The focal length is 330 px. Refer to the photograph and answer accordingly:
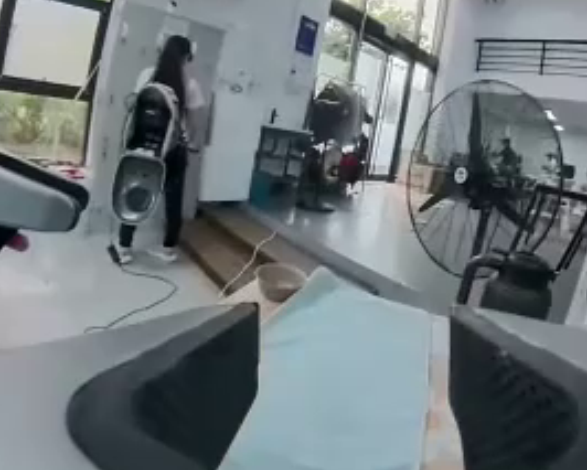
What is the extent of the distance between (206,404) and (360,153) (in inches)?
186.72

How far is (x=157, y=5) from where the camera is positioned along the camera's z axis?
2.47m

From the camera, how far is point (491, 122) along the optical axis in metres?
1.10

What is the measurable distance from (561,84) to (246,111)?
567.9 centimetres

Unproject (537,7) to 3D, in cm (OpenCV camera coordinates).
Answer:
(453.9, -404.0, 416.6)

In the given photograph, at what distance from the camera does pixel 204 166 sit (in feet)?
9.92

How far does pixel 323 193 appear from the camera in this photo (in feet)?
13.85

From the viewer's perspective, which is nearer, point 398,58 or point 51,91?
point 51,91

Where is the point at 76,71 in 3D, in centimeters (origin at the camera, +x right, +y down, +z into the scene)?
(-208.9, -137.4, 263.3)

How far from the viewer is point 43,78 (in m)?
2.49

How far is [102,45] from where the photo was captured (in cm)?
264.7

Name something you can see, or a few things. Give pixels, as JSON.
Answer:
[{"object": "towel", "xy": [321, 464]}]

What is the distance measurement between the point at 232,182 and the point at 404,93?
12.381 ft

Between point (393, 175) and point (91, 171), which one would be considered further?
point (393, 175)

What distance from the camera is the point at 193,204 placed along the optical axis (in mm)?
3142

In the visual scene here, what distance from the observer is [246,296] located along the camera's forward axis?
2.537ft

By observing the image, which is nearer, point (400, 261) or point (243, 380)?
point (243, 380)

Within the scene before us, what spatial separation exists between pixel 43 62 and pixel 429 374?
11.698ft
